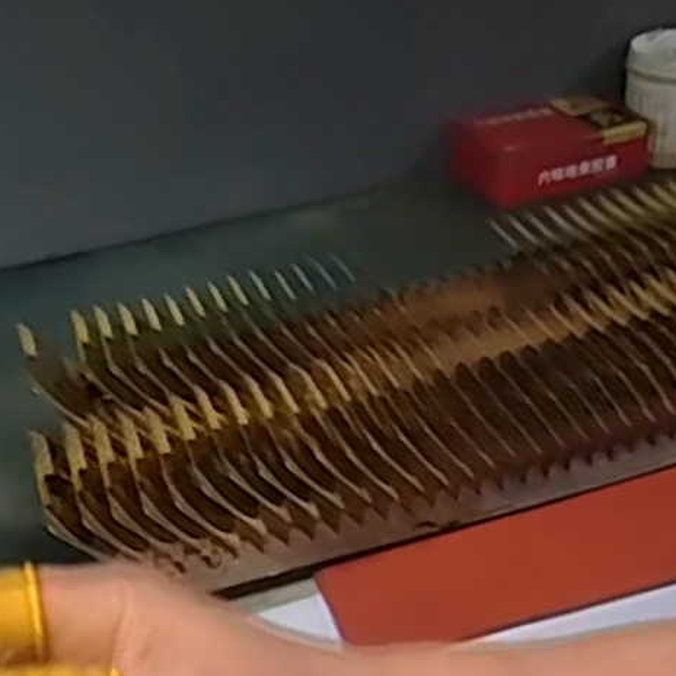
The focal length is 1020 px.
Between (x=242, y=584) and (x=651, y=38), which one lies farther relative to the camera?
(x=651, y=38)

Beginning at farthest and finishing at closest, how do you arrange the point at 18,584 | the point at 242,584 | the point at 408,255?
1. the point at 408,255
2. the point at 242,584
3. the point at 18,584

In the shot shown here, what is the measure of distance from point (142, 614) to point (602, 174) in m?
0.807

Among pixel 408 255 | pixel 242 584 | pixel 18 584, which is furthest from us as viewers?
pixel 408 255

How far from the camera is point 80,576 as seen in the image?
0.265 meters

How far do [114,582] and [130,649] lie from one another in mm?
19

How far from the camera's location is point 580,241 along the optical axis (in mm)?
684

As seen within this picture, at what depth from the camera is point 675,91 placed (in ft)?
3.186

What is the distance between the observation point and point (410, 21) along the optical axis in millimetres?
1098

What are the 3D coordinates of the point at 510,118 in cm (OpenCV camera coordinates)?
(16.8, -20.9, 100.6)

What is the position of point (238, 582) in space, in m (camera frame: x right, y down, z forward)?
(-0.053, 0.131, 0.534)

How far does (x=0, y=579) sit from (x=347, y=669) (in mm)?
95

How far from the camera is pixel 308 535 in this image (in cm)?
53.9

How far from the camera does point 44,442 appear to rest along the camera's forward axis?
52.1 centimetres

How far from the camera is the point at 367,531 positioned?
545mm

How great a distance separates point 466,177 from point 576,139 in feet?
0.356

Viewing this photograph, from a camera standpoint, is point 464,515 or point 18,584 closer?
point 18,584

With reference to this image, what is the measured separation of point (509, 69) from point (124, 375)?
64.2cm

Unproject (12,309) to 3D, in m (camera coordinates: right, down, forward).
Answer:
(-0.283, -0.022, 0.905)

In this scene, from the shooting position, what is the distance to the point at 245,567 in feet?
1.747

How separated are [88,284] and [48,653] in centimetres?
68.8

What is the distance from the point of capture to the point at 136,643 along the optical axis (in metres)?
0.254
